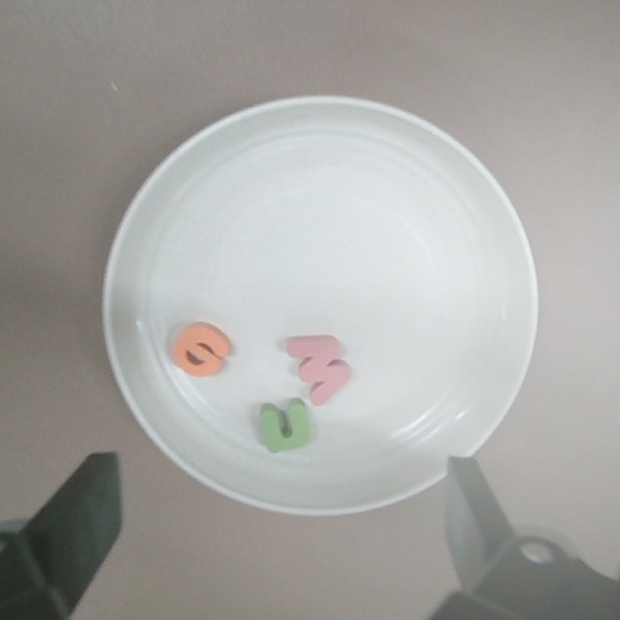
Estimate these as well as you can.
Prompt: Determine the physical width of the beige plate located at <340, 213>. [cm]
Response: 19.9 cm

